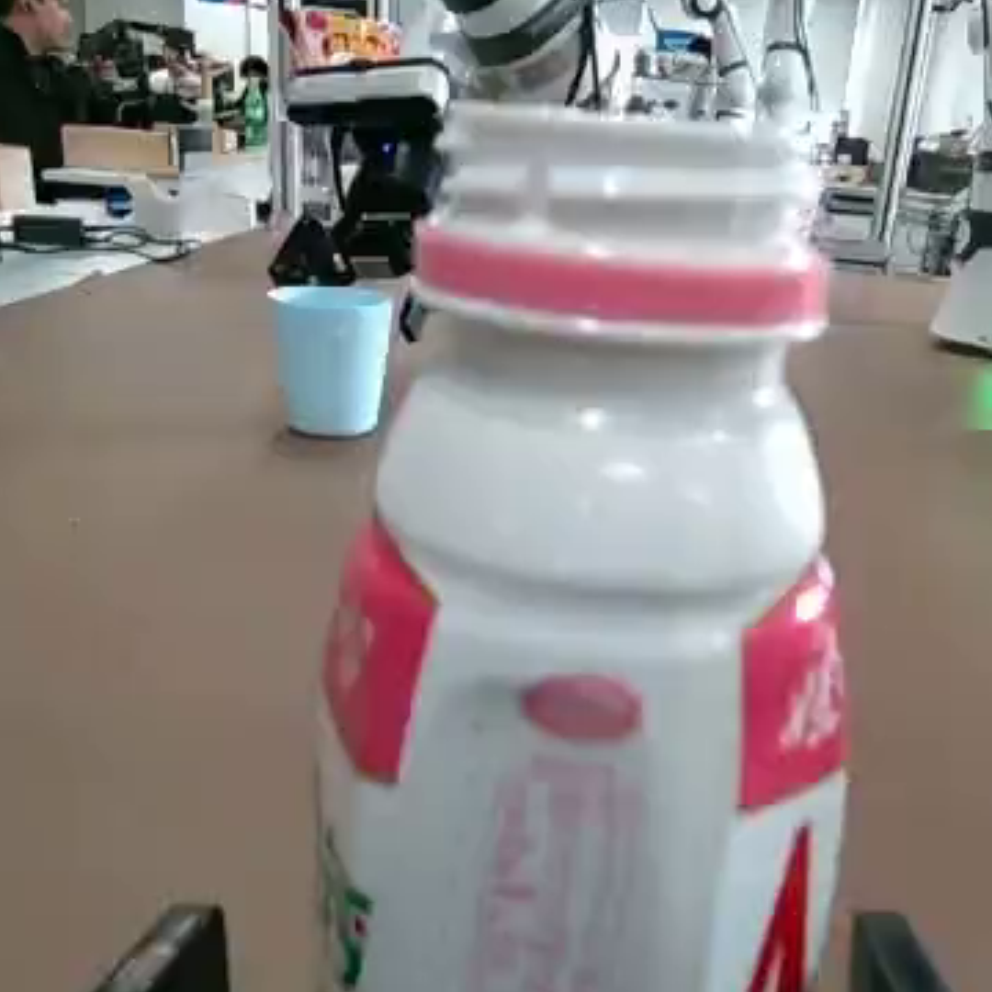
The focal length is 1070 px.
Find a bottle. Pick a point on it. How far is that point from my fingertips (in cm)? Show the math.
Where the fingertips would meet: at (546, 924), depth ≈ 15.6 cm
Bottle: at (582, 726), depth ≈ 9.6 cm
Forward = object depth - fingertip depth = 9.6 - 15.6 = -6.0 cm
Right of the fingertips ≈ 0.6 cm
Down from the fingertips ≈ -3.7 cm
Distance = sqrt(forward^2 + right^2 + down^2) = sqrt((-6.0)^2 + 0.6^2 + (-3.7)^2) = 7.1 cm
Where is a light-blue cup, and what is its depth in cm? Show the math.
Position in the image: (332, 329)
Edges: (279, 362), (384, 362)
Size in the image = 384 - 279 = 105 px
Actual size ≈ 6.3 cm
Distance = focal length * actual size / size in the image = 1070 * 6.3 / 105 = 64.2 cm
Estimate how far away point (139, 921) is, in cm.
27.0
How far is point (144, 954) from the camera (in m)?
0.123
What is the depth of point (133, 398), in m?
0.714
